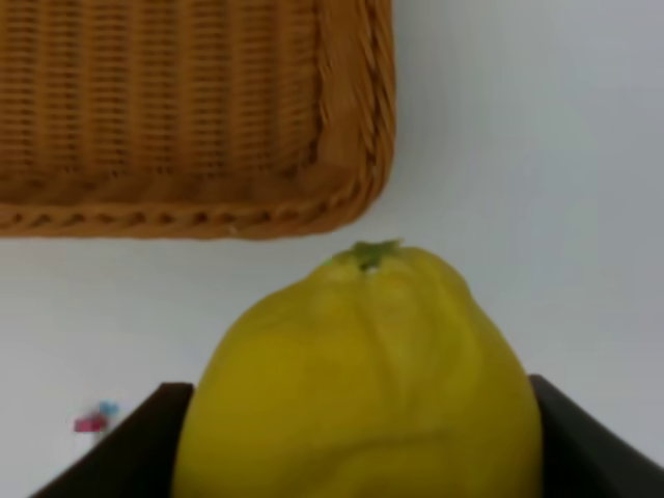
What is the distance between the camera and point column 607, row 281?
315mm
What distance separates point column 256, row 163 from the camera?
316mm
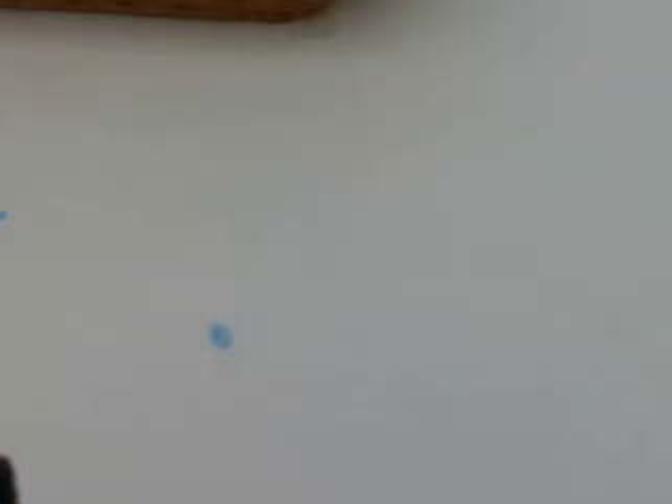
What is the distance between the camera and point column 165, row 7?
539mm
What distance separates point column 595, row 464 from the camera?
415mm
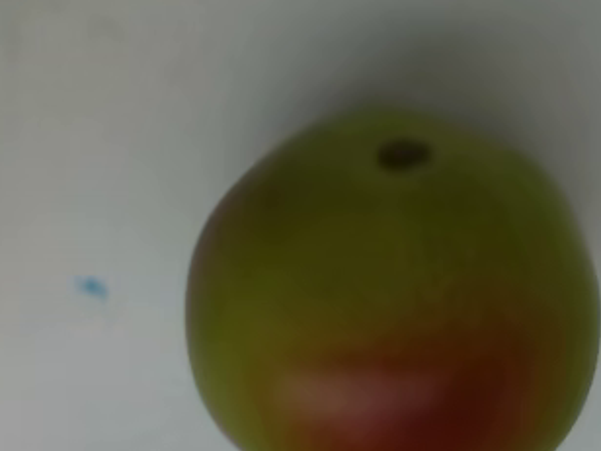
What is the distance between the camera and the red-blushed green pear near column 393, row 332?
167mm
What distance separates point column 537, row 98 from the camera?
224mm
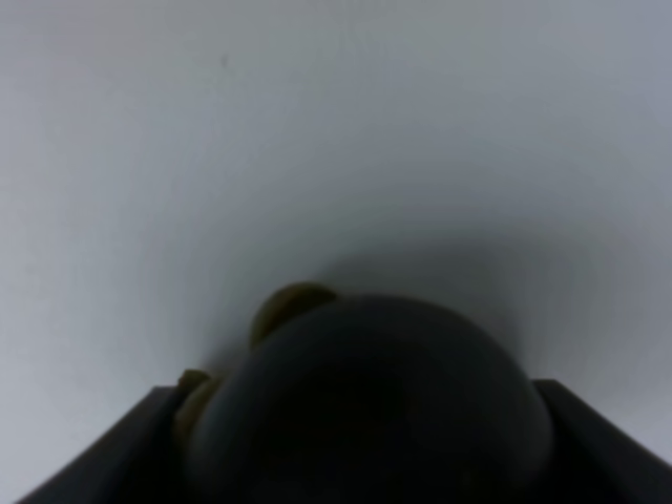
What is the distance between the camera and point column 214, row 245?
135mm
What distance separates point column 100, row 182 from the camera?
131mm
